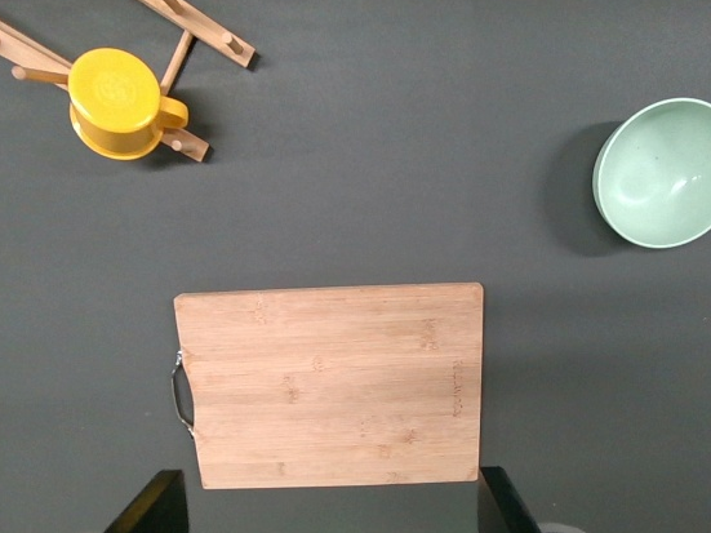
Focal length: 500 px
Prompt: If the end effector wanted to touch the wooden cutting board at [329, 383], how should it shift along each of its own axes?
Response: Move 3.0 centimetres left, 5.4 centimetres down and 39.4 centimetres forward.

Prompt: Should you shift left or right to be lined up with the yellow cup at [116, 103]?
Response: Left, no doubt.

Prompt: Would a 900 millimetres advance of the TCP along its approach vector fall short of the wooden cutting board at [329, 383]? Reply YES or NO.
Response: NO

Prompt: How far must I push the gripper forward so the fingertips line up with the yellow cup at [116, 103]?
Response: I'd say 24.8 centimetres.

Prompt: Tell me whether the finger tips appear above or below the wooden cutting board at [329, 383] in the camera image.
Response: In the camera image, the finger tips are below the wooden cutting board at [329, 383].

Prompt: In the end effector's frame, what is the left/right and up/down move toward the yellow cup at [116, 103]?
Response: The alignment correction needed for the yellow cup at [116, 103] in the gripper frame is 18.7 centimetres left and 20.6 centimetres up.

